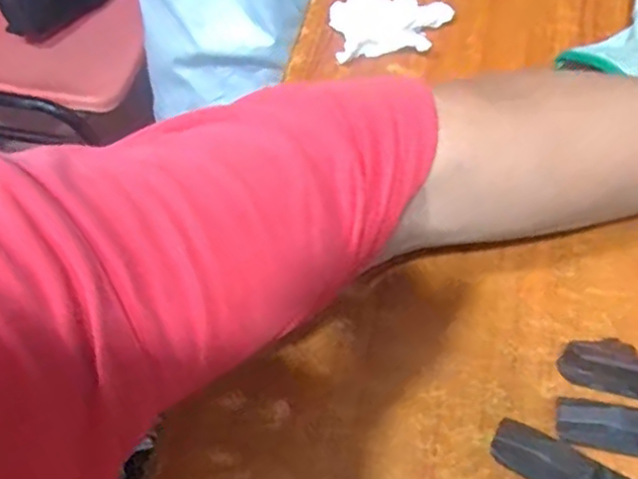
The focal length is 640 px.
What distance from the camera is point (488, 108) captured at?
0.881ft

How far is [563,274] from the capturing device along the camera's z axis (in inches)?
13.55

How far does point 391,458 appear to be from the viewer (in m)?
0.297

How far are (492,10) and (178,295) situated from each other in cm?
34.7

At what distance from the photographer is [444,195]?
0.897 feet

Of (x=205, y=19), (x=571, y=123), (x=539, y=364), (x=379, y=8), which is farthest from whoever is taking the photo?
(x=205, y=19)

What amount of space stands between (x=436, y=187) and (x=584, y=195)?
0.074 m

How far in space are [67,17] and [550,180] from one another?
835 mm

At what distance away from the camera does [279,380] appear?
0.314 m

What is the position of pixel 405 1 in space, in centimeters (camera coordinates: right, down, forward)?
(5.6, -15.3, 42.4)

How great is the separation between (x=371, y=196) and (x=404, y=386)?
0.111m

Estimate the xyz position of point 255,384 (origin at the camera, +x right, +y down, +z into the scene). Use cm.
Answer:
(-3.1, 7.1, 31.2)

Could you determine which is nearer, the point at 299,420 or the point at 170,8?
the point at 299,420

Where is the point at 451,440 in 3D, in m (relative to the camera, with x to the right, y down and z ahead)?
(0.061, 0.093, 0.300)

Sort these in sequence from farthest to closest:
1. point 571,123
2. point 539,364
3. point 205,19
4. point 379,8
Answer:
point 205,19
point 379,8
point 539,364
point 571,123

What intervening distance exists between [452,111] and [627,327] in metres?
0.154

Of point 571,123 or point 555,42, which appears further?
point 555,42

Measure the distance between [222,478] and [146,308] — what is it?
0.147 m

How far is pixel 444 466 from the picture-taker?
295 millimetres

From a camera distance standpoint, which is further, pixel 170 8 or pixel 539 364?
pixel 170 8

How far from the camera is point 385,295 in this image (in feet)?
1.101

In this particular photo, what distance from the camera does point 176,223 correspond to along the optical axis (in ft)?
0.618

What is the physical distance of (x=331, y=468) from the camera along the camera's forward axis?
29.5cm
